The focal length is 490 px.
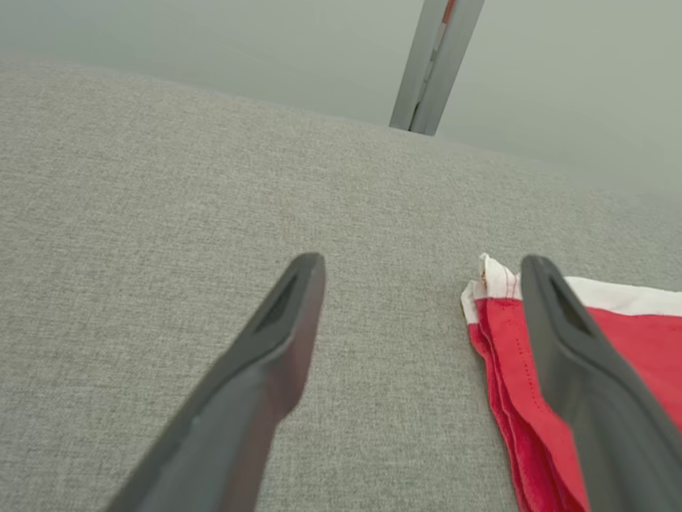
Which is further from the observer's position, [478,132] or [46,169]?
[478,132]

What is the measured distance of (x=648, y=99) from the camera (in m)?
0.709

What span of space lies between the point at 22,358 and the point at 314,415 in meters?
0.109

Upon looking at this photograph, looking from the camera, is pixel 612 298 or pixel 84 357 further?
pixel 612 298

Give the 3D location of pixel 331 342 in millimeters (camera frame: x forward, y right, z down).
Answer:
(223, -3, 39)

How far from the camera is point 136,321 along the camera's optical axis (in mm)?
213

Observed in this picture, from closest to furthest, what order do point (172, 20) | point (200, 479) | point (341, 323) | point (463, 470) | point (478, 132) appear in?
point (200, 479)
point (463, 470)
point (341, 323)
point (172, 20)
point (478, 132)

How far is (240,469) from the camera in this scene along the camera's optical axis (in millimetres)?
69

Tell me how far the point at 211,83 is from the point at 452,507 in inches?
25.11

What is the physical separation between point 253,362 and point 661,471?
5.9cm

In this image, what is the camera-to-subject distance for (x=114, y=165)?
0.288 m

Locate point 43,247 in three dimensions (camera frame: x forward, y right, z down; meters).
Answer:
(0.234, -0.132, -0.004)

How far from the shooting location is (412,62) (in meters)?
0.672

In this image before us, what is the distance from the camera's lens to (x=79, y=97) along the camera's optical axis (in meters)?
0.345

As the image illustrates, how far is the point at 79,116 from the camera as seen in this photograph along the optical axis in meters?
0.324

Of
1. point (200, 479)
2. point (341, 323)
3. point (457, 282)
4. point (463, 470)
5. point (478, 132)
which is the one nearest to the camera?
point (200, 479)

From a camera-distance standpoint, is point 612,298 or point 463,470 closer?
point 463,470

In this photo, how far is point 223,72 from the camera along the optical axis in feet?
2.209

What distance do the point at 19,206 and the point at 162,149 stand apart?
8.7 centimetres

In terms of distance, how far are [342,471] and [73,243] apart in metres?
0.159

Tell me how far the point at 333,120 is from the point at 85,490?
32.4cm

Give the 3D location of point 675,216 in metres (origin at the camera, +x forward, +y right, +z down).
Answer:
(0.412, 0.312, -0.036)

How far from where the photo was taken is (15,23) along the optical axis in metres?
0.629
